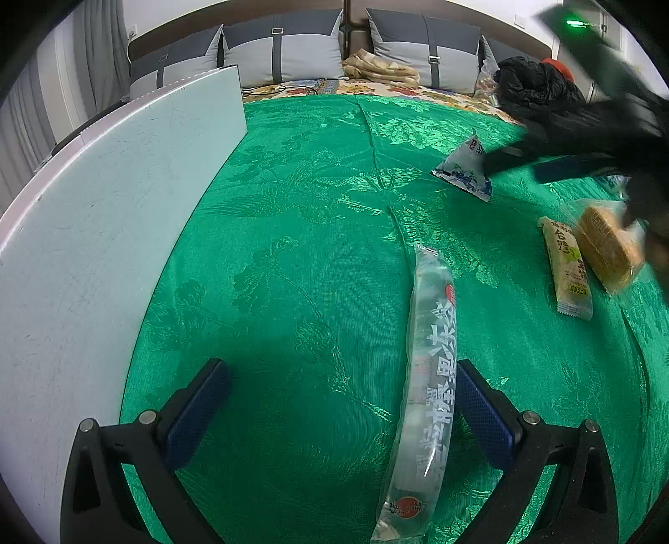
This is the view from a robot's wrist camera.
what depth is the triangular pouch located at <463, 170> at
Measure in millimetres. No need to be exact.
approx. 198 mm
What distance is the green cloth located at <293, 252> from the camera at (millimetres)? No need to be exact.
approx. 152 mm
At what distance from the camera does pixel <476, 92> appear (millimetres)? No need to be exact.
approx. 831 mm
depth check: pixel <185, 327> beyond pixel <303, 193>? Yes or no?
no
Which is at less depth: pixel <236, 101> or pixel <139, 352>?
pixel <139, 352>
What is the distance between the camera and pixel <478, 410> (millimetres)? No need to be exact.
approx. 76 mm
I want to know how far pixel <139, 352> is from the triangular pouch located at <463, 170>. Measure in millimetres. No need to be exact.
approx. 283 mm
